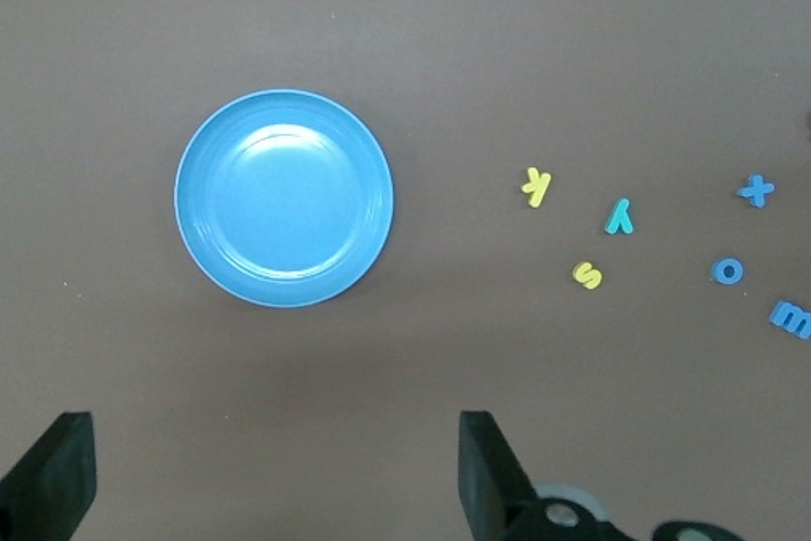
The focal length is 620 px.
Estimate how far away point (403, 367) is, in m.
0.590
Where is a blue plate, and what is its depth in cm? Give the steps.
Pixel: (283, 185)
Edge pixels: (284, 90), (284, 307)
Size in the image = 307 − 90 = 217 px
True size ≈ 19.6 cm
Distance from the camera = focal length × true size ÷ size in the image = 620 × 19.6 ÷ 217 = 56.0 cm
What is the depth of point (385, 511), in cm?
60.0
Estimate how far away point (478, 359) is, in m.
0.587
